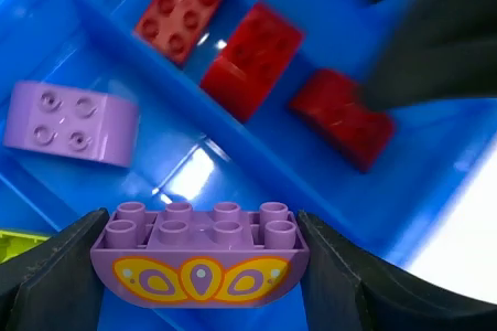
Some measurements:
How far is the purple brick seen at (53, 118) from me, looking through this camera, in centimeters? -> I'd say 19.8cm.
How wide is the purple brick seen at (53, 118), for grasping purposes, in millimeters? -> About 31mm across.
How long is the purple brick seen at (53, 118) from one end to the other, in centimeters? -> around 5.9cm
